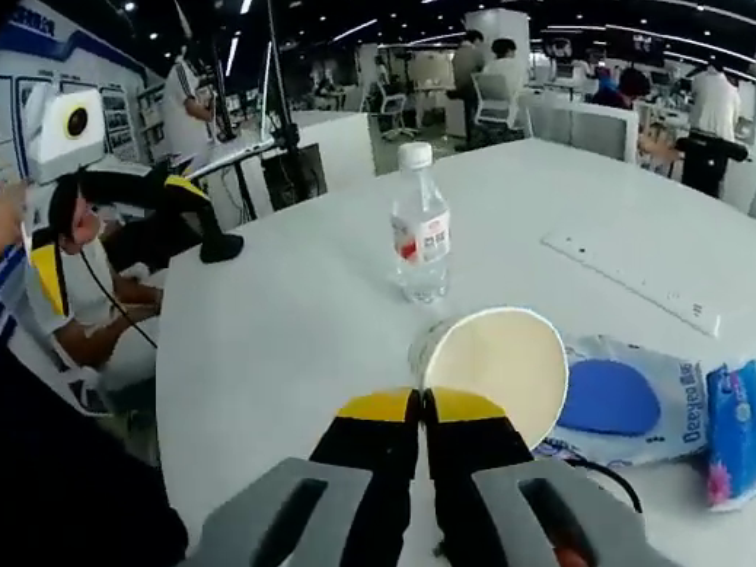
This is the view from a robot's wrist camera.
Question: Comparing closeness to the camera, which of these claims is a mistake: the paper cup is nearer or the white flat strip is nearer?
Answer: the white flat strip is nearer

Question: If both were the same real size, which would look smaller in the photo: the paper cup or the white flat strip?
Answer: the white flat strip

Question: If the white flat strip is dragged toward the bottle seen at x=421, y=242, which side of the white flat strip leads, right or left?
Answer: left

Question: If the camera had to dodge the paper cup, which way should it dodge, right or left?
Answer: left

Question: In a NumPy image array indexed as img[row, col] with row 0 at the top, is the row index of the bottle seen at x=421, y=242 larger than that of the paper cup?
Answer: no

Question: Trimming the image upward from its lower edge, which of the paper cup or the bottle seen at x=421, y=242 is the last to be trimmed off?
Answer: the bottle

